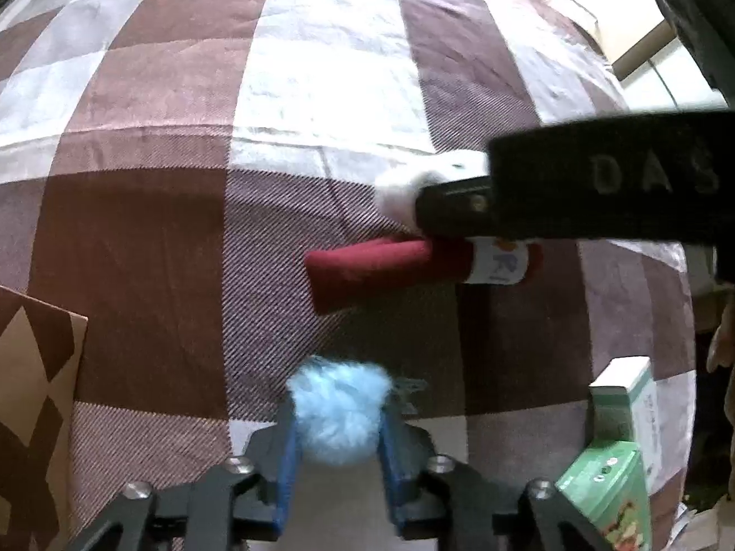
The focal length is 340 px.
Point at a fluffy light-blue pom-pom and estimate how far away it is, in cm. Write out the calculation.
Pixel: (338, 413)
Endpoints: (293, 406), (380, 417)
Span in the image = √((380 - 293)² + (417 - 406)²) = 88 px
Actual span ≈ 2.8 cm
Distance from the camera = focal length · actual span / span in the image = 340 · 2.8 / 88 = 10.8 cm
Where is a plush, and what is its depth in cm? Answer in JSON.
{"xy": [403, 190], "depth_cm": 12.2}
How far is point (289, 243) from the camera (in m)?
0.137
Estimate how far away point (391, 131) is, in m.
0.157
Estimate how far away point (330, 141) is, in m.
0.148
